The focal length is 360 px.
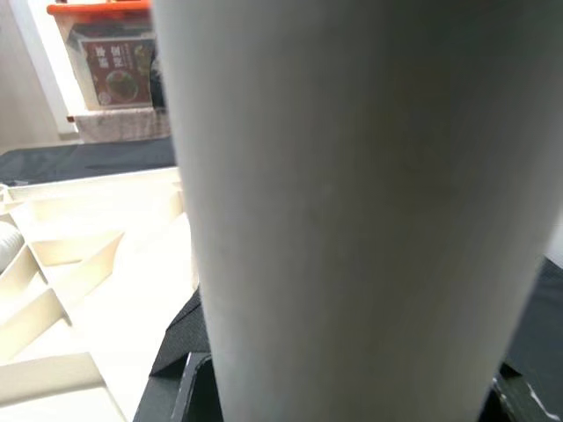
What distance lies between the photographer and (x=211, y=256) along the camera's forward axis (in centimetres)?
5.6

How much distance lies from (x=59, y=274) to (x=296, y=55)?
14.97 inches

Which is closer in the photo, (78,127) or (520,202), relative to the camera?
(520,202)

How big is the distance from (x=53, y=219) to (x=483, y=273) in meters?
0.51

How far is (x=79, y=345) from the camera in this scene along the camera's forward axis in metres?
0.28

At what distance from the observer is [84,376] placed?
0.819ft

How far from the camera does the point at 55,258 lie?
14.10 inches

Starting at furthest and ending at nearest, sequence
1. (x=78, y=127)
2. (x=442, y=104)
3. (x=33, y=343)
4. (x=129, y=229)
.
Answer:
(x=78, y=127), (x=129, y=229), (x=33, y=343), (x=442, y=104)

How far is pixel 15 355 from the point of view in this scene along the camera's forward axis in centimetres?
27.3

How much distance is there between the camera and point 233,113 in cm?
4.4

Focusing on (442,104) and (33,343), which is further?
(33,343)

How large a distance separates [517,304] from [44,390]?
297 millimetres

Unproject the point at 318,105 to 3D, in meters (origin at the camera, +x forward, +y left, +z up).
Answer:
(0.041, -0.004, 0.012)

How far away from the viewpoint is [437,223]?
4.5 cm

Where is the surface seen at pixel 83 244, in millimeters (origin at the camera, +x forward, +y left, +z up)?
(378, 209, -39)

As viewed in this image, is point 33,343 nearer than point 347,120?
No

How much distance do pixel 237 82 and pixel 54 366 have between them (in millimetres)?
280

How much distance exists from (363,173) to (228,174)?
0.057 ft

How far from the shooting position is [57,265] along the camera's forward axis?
36.2 cm

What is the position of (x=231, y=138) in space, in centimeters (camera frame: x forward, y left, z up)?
(4.5, 0.6, 0.9)

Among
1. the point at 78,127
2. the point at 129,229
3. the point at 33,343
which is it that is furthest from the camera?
the point at 78,127

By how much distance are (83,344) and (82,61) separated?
967 millimetres

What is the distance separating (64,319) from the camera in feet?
1.00
